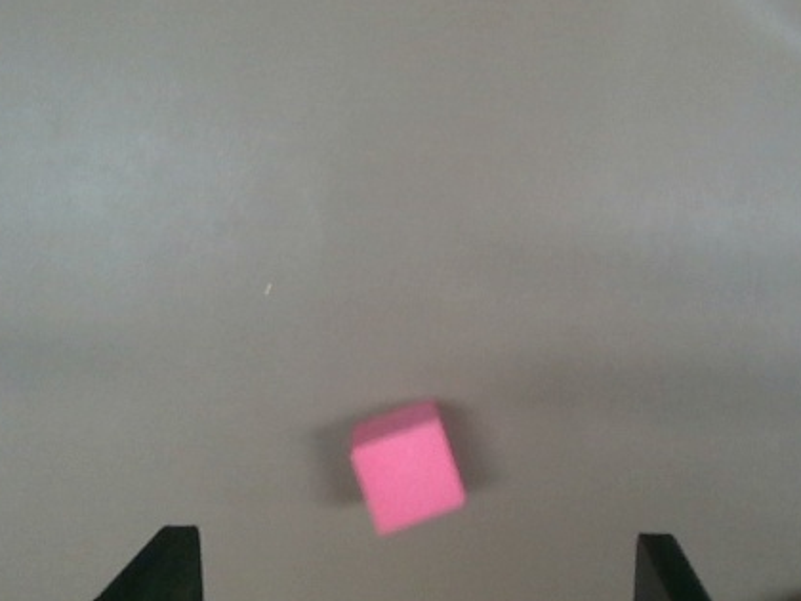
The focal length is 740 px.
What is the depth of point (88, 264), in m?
0.498
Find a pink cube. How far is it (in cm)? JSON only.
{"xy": [403, 458], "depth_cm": 47.2}
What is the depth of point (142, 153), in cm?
49.5
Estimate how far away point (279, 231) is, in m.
0.509
